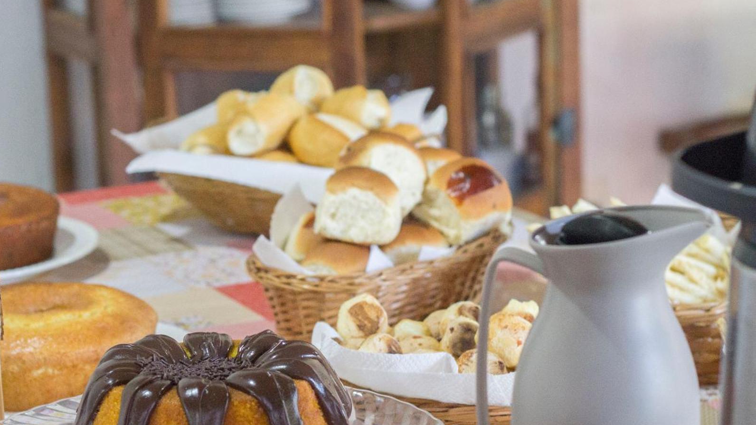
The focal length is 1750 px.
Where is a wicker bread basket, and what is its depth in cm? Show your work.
Position in the image: (382, 285)
Edge pixels: (269, 302), (483, 270)
Apparent span = sqrt((483 - 269)^2 + (302 - 270)^2) = 216 px
Physical span ≈ 19.2 cm
Depth = focal length * physical span / apparent span = 1750 * 19.2 / 216 = 155.6 cm
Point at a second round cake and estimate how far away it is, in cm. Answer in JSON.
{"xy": [37, 339], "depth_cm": 142.8}
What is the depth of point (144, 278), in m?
1.83
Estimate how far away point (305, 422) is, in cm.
117.9
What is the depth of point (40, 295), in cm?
150.4
